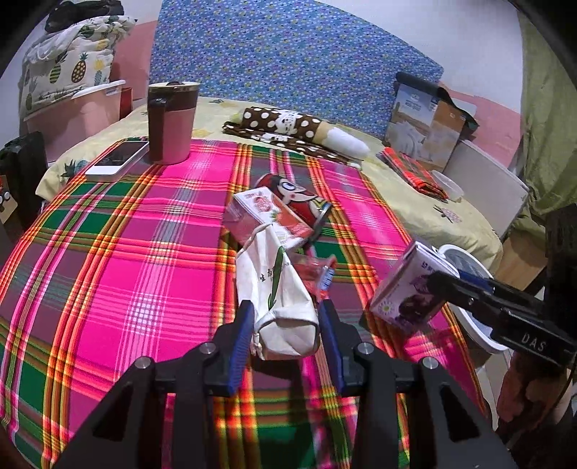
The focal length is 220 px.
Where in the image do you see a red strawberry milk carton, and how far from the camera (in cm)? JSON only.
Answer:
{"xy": [269, 215], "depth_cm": 19.9}

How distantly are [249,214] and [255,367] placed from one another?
12.3 cm

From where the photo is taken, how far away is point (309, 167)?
409 mm

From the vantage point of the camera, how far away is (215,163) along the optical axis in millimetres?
343

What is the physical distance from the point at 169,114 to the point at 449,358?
0.475 meters

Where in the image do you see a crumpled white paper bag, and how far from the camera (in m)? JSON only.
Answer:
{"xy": [280, 289], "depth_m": 0.123}

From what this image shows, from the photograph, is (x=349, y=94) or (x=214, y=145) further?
(x=349, y=94)

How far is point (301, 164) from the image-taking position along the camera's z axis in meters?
0.410

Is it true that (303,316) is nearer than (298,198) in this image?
Yes

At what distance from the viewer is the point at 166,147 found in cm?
28.3

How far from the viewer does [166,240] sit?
0.663 ft

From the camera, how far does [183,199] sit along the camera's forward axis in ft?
0.839

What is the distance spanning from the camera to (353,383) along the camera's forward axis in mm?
63

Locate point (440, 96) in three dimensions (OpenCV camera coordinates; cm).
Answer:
(80.9, -79.7, 73.8)

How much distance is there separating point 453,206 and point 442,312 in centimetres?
94.0

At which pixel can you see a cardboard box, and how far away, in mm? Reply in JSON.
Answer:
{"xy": [429, 123], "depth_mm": 881}

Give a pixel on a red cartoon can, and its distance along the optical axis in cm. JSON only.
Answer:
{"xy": [299, 197], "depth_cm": 23.2}

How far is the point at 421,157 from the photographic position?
3.421ft

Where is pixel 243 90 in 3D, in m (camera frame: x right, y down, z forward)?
(-0.252, -0.958, 1.079)

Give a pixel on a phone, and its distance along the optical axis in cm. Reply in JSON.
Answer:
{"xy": [117, 161], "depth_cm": 26.6}

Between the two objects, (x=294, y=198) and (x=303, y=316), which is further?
(x=294, y=198)

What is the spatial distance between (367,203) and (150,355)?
383 millimetres

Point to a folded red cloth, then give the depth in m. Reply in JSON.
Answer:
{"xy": [411, 170], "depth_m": 0.871}
